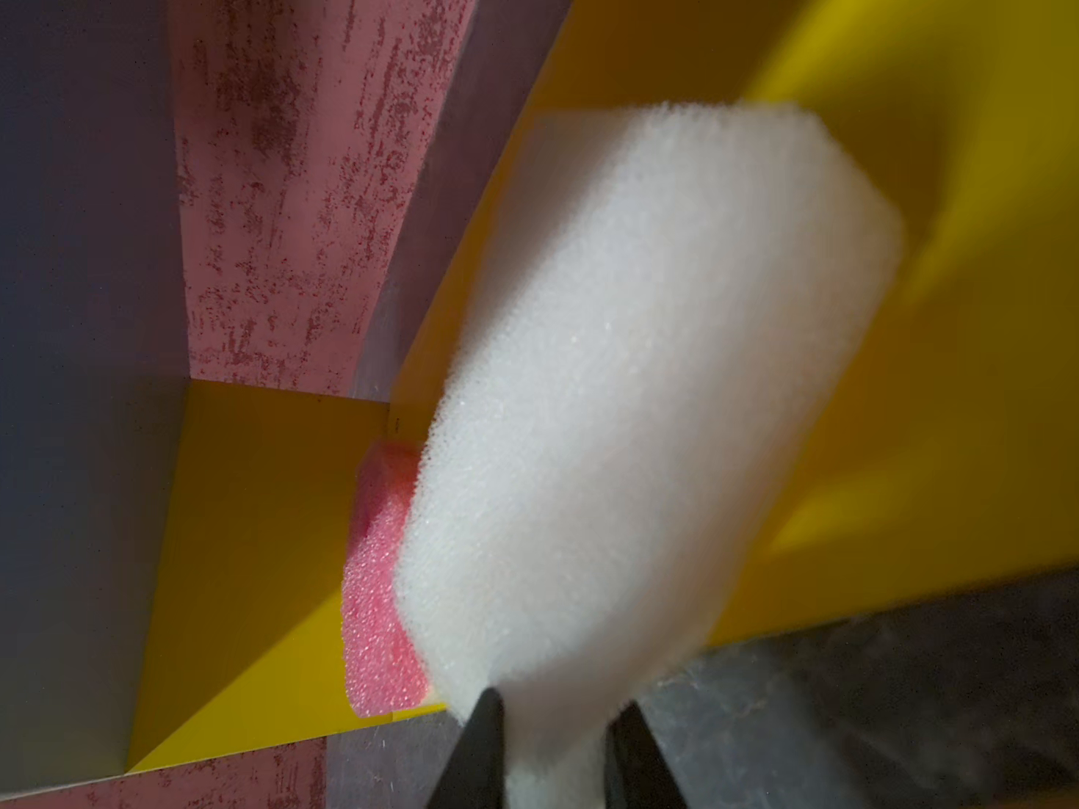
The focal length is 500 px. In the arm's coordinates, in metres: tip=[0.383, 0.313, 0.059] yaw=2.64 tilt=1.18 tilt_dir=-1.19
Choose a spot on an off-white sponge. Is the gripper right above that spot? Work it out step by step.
Off-white sponge: at (692, 258)
Where the gripper would land: (709, 674)
Error right in the picture ≈ 0.039 m (measured in the arm's xy plane; from this camera angle, the point appears left of the landing spot)
Error up in the picture ≈ 0.070 m
Picture right, in the arm's axes = (cos(yaw), sin(yaw)) = (cos(2.64), sin(2.64)) = (-0.877, 0.481)
Picture up, in the arm's axes = (-sin(yaw), cos(yaw)) = (-0.481, -0.877)
Move = error right × picture right + error up × picture up = 0.039 × (-0.877, 0.481) + 0.070 × (-0.481, -0.877) = (-0.068, -0.043) m
Goal = tip + move = (0.383, 0.313) + (-0.068, -0.043) = (0.315, 0.270) m
Distance to move = √((-0.068)² + (-0.043)²) = 0.080 m
Lined up (within 0.02 m)? 0.080 ≥ 0.02, so no
